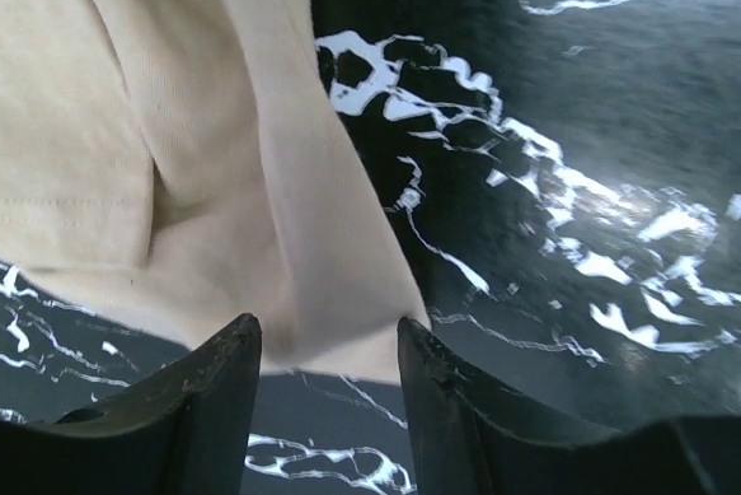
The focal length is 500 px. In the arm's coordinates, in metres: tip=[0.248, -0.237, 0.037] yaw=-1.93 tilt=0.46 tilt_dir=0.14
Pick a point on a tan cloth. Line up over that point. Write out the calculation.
Tan cloth: at (137, 139)
Spot straight below the gripper: (335, 315)
Gap right in the picture ≈ -0.062 m
Gap up in the picture ≈ 0.051 m
Picture right, in the arm's axes = (cos(yaw), sin(yaw)) = (cos(-1.93), sin(-1.93)) = (-0.352, -0.936)
Picture up, in the arm's axes = (-sin(yaw), cos(yaw)) = (0.936, -0.352)
Move = gap right * picture right + gap up * picture up = -0.062 * (-0.352, -0.936) + 0.051 * (0.936, -0.352) = (0.070, 0.040) m
Goal = tip + move = (0.248, -0.237) + (0.070, 0.040) = (0.318, -0.197) m
Length of the move = sqrt(0.070^2 + 0.040^2) = 0.081 m
Lined up to begin with (within 0.02 m)? 0.081 >= 0.02, so no
